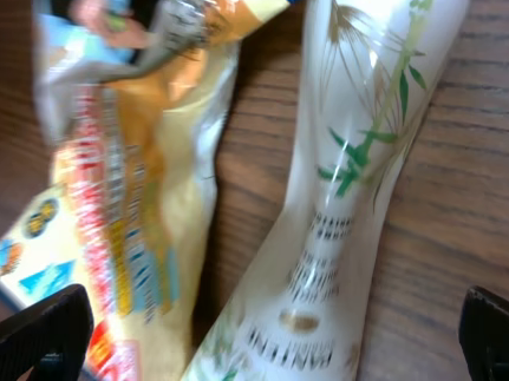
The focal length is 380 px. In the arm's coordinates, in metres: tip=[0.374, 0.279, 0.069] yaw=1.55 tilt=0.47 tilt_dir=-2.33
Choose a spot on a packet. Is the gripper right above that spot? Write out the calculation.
Packet: pixel (143, 17)
Where the gripper would land: (294, 280)
Gap right in the picture ≈ -0.041 m
Gap up in the picture ≈ 0.074 m
Picture right, in the arm's axes = (cos(yaw), sin(yaw)) = (cos(1.55), sin(1.55)) = (0.021, 1.000)
Picture up, in the arm's axes = (-sin(yaw), cos(yaw)) = (-1.000, 0.021)
Move = gap right · picture right + gap up · picture up = -0.041 · (0.021, 1.000) + 0.074 · (-1.000, 0.021) = (-0.075, -0.039) m
New position = tip + move = (0.374, 0.279) + (-0.075, -0.039) = (0.299, 0.240) m
Distance to move = √((-0.075)² + (-0.039)²) = 0.085 m
Lined up (within 0.02 m)? 0.085 ≥ 0.02, so no
